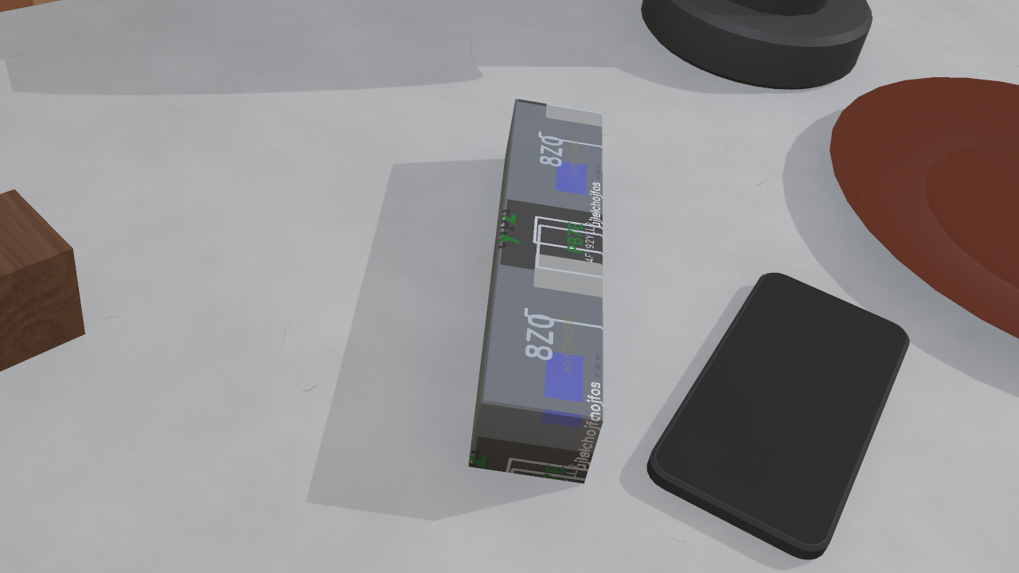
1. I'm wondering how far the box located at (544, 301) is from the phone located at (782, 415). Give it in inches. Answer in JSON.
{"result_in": 4.2}
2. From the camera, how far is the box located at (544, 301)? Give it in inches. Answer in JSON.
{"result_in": 16.5}
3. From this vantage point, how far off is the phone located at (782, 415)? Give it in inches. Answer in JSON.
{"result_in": 17.0}
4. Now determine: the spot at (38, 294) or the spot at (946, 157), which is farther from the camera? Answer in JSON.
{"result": "spot at (946, 157)"}
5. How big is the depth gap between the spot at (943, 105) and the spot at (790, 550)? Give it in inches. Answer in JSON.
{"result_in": 10.0}
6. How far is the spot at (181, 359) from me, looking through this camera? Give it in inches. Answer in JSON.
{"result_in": 16.5}
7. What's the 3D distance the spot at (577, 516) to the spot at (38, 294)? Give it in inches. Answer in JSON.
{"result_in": 8.2}
